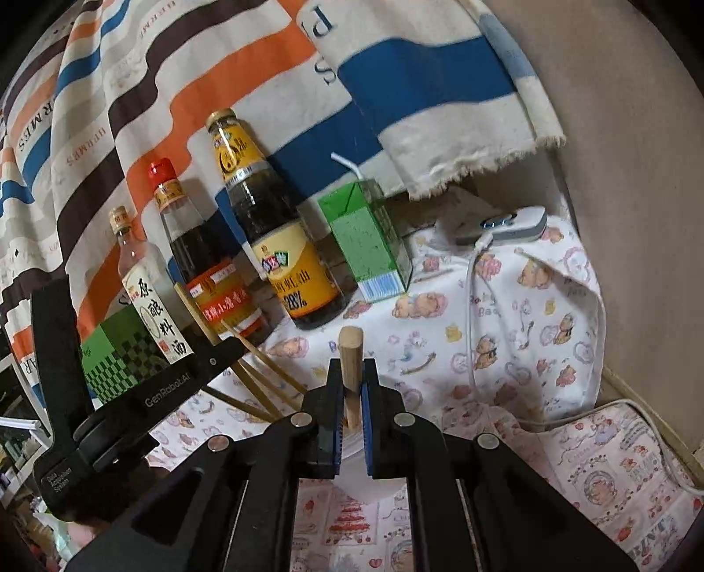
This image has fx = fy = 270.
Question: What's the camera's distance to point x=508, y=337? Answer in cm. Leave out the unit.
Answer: 22.3

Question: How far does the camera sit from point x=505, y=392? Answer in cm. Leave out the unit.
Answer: 25.6

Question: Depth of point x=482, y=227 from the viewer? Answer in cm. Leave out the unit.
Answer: 24.5

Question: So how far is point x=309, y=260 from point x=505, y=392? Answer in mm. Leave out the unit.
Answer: 256

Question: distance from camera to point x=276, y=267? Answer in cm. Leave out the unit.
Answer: 24.2

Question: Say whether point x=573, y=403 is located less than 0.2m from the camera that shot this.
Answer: no

